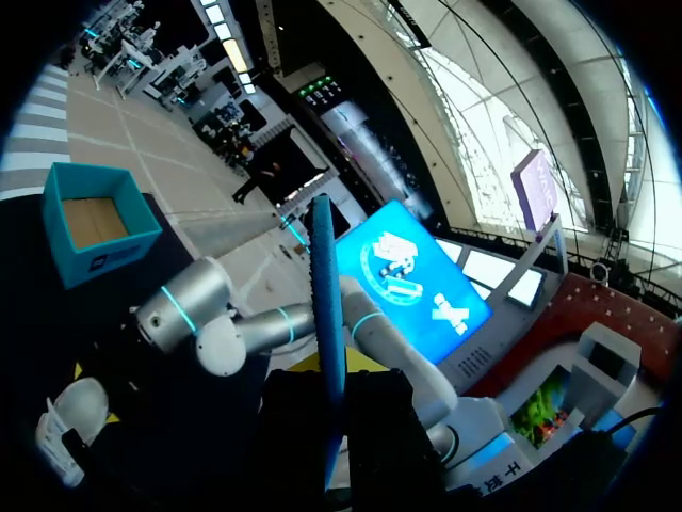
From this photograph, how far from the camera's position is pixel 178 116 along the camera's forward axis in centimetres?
399.4

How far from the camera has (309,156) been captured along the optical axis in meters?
6.75

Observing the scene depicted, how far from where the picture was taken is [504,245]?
378.8cm

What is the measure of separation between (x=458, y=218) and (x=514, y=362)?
4883 mm

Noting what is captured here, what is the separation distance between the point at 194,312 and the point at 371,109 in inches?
289.52

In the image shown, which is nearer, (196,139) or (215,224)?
(215,224)

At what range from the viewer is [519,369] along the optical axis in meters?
1.55

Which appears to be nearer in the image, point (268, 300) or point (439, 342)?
point (439, 342)

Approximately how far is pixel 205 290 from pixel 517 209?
206.36 inches

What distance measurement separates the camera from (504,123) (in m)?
2.94

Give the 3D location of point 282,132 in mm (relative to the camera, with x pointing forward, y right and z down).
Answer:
(6345, -1835, -4174)

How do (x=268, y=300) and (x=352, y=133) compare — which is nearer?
(x=268, y=300)

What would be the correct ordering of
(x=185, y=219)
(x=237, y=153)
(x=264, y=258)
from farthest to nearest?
1. (x=237, y=153)
2. (x=264, y=258)
3. (x=185, y=219)

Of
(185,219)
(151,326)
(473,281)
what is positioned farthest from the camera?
(473,281)

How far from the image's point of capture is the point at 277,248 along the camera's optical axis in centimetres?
537.2

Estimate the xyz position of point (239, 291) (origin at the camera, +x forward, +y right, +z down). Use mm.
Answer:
(2609, -1249, 382)

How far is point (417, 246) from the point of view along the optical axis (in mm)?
1392

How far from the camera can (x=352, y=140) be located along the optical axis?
635.9 centimetres

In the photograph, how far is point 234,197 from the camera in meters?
4.69

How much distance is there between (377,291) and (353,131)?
643.4 centimetres

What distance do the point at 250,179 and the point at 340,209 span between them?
324.6 cm

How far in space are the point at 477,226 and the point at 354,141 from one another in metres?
4.45

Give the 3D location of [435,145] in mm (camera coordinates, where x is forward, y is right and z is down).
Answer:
(5239, 2647, -3182)
